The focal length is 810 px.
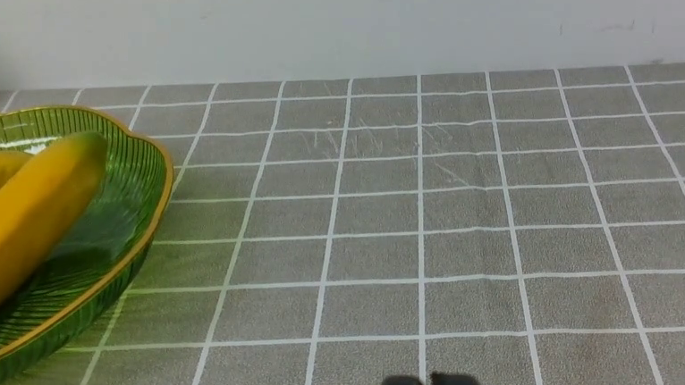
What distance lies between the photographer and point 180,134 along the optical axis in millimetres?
536

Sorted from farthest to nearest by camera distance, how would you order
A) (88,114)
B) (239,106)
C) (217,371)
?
(239,106) > (88,114) > (217,371)

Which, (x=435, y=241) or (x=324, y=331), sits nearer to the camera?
(x=324, y=331)

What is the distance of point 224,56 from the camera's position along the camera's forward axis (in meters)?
0.585

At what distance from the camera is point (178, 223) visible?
0.445m

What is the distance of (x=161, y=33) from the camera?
577mm

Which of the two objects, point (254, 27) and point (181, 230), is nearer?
point (181, 230)

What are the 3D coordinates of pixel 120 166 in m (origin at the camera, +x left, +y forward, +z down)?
(0.124, 0.466, -0.014)

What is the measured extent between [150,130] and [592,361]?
0.332m

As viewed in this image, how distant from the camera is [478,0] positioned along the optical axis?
54.4cm

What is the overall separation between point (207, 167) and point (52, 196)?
0.378 feet

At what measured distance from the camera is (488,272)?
15.15 inches

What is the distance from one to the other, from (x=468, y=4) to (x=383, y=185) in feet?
0.531

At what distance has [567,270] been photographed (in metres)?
0.381

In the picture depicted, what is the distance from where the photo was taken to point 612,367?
12.84 inches

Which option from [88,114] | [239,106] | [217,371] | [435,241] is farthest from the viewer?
[239,106]

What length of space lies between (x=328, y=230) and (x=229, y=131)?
138 millimetres

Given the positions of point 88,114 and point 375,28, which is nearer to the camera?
point 88,114

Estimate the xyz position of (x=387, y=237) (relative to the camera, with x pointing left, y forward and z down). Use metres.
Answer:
(-0.023, 0.417, 0.023)

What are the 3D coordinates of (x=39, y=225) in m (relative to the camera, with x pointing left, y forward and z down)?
(0.140, 0.389, 0.016)

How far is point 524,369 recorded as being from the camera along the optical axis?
1.081 ft

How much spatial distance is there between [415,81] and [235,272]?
229mm

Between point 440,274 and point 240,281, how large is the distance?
3.83 inches
